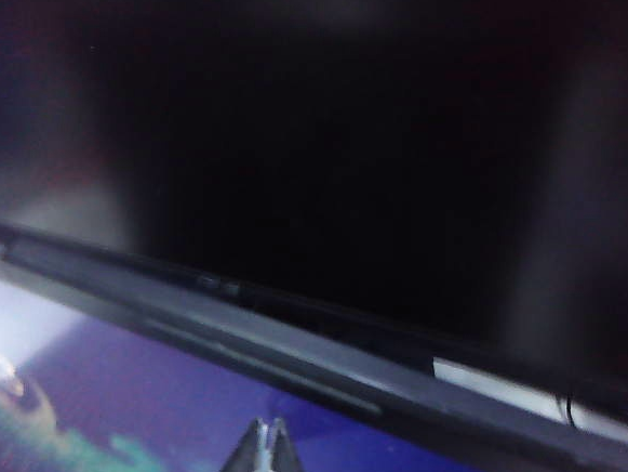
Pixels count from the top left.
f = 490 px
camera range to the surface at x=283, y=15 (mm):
193
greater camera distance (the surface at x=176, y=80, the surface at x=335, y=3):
surface at x=176, y=80
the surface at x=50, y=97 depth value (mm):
265
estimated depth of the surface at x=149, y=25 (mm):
218
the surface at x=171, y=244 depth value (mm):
293
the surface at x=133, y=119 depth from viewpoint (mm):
251
